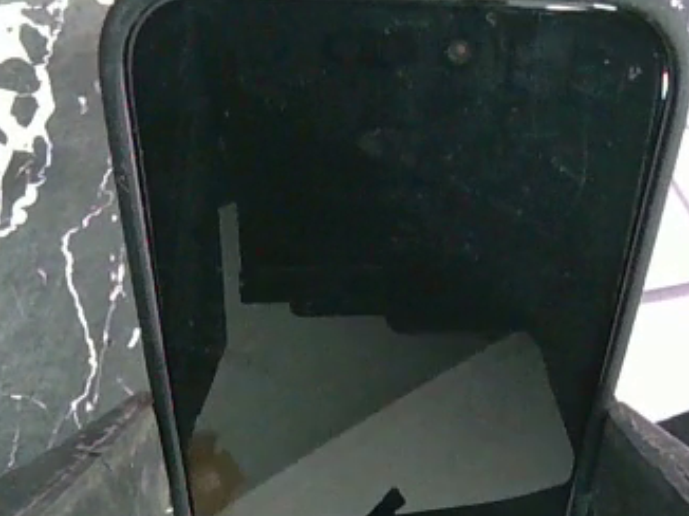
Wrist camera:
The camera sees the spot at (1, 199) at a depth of 26.8 centimeters.
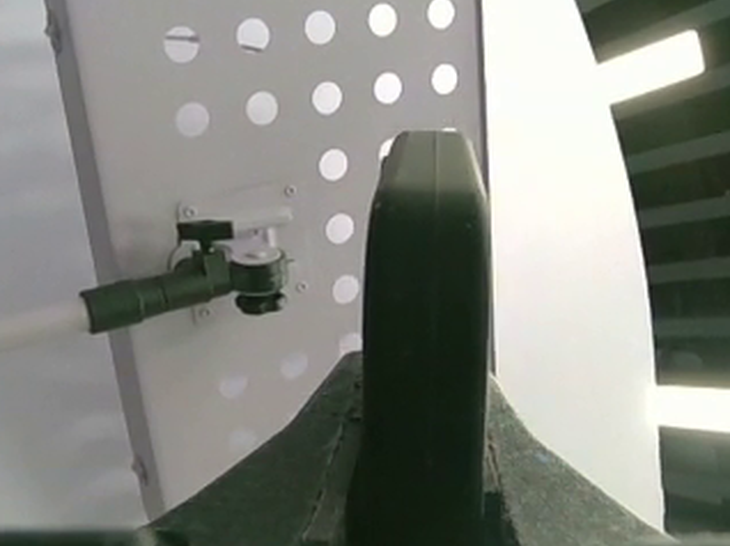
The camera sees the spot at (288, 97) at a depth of 55.0 centimeters.
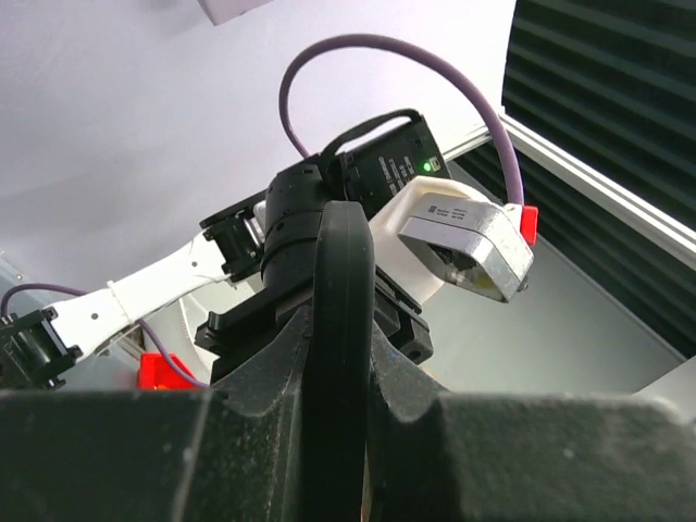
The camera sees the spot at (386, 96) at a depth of 74.9 centimeters.
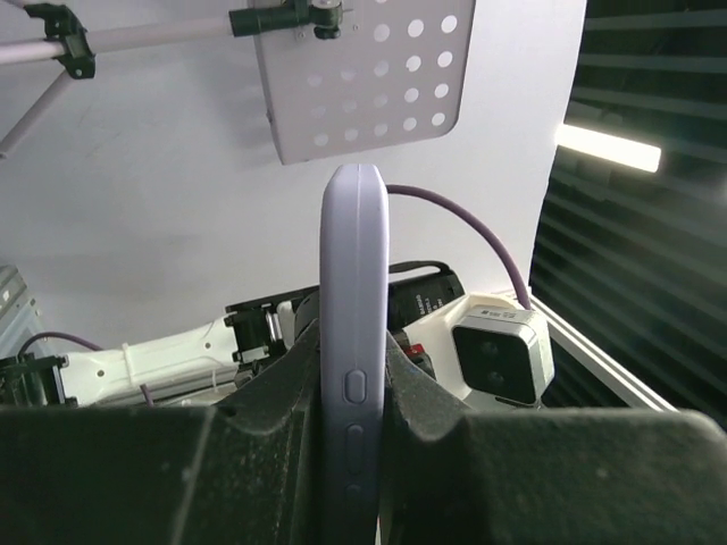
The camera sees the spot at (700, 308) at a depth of 202.2 centimeters.
